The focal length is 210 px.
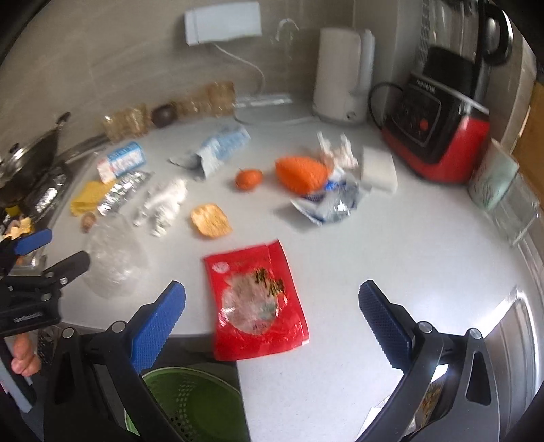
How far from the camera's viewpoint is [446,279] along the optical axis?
0.196 metres

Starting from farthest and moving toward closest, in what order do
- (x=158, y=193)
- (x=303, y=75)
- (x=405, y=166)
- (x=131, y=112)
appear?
(x=303, y=75)
(x=131, y=112)
(x=405, y=166)
(x=158, y=193)

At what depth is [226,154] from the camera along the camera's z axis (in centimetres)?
34.4

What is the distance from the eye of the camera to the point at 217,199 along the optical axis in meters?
0.295

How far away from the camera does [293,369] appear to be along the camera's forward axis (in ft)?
0.506

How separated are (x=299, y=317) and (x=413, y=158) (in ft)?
1.156

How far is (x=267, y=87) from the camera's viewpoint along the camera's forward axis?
0.522m

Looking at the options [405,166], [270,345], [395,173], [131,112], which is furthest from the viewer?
[131,112]

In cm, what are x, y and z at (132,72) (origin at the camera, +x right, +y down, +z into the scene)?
(-40.1, -43.6, 37.9)

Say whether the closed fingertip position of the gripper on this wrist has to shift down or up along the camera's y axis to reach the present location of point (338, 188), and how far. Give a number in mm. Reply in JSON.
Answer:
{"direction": "up", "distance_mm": 83}

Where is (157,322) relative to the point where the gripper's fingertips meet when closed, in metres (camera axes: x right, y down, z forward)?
(-0.053, 0.009, -0.051)

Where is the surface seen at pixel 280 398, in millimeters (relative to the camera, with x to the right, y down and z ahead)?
(8, 153, 136)

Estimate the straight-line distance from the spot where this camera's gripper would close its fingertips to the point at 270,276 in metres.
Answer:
0.075

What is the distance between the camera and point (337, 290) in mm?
203

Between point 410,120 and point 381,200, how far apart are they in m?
0.196

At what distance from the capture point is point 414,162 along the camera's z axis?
318mm

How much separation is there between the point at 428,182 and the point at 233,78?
1.828ft

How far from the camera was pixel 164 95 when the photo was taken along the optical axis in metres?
0.471

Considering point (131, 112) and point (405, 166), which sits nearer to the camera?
point (405, 166)

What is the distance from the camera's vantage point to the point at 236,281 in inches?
7.99

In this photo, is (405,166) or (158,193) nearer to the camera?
(158,193)

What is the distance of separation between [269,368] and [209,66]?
655 millimetres

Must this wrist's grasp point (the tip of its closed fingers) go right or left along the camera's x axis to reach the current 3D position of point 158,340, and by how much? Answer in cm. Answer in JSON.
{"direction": "left", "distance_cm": 5.3}

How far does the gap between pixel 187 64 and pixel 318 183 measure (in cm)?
50.6

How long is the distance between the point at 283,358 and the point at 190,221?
204 millimetres

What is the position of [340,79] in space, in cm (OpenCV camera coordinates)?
(15.5, -32.3, 36.6)

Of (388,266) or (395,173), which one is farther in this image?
(395,173)
